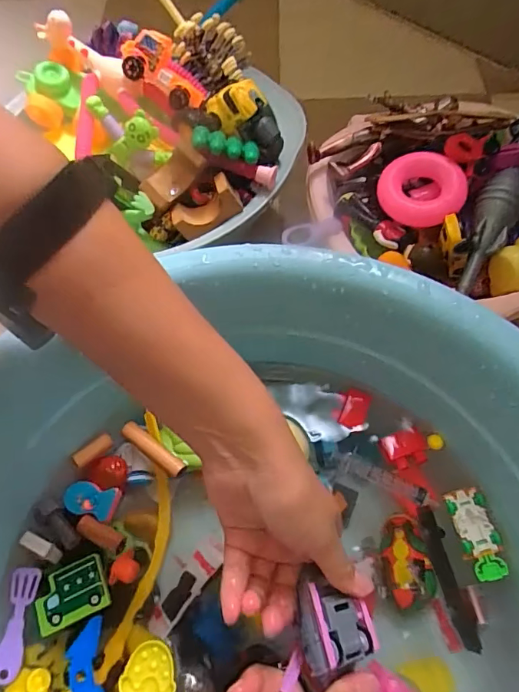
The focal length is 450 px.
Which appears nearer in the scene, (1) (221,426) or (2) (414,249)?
(1) (221,426)

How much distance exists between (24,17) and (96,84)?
1.889ft

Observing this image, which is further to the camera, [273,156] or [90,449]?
[273,156]

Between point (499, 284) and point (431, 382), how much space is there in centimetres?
13.8

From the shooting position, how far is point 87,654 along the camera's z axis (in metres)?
0.298

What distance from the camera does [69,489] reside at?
341 millimetres

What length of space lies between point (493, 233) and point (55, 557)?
0.444 meters

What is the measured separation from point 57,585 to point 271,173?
1.220 feet

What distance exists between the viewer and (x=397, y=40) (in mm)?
727

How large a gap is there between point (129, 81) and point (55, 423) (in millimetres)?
325

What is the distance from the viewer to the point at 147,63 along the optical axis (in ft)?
1.373

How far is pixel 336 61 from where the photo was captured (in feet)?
2.449

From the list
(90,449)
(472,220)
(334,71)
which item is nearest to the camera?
(90,449)

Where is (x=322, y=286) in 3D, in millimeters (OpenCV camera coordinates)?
(44, -42, 315)

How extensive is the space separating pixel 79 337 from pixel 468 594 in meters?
0.331

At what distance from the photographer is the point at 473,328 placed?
0.285 meters

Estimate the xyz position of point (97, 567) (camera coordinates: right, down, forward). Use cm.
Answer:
(-11.4, 15.6, 31.7)

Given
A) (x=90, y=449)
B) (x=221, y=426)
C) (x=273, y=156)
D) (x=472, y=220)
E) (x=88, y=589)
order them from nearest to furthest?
(x=221, y=426) < (x=88, y=589) < (x=90, y=449) < (x=472, y=220) < (x=273, y=156)

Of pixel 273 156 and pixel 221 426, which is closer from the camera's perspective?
pixel 221 426

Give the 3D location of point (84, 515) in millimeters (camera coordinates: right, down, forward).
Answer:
(-130, 126, 333)

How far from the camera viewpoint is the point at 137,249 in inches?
8.35

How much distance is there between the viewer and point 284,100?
492 millimetres

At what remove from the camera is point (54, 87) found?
0.457 metres
